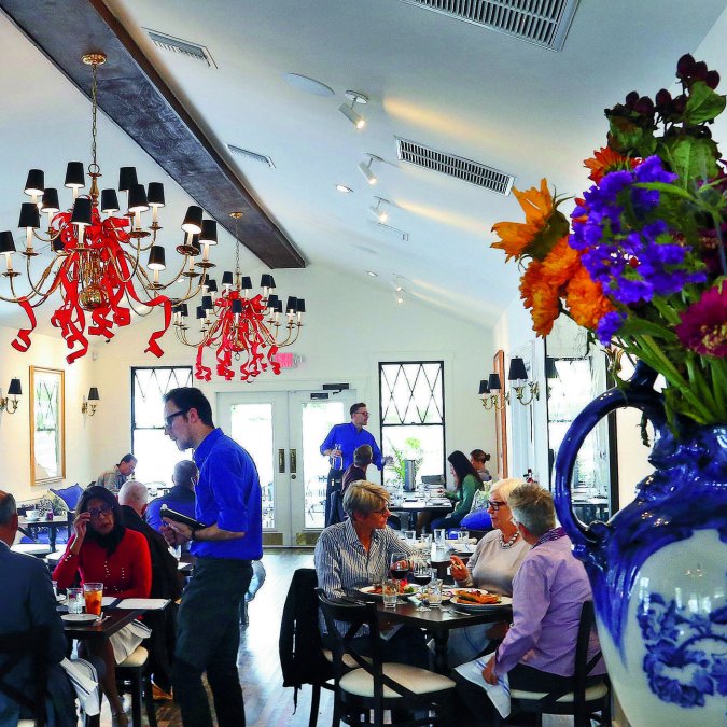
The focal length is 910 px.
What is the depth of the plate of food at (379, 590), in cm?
456.2
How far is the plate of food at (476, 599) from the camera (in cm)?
431.6
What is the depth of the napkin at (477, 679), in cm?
391.4
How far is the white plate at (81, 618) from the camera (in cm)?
425.4
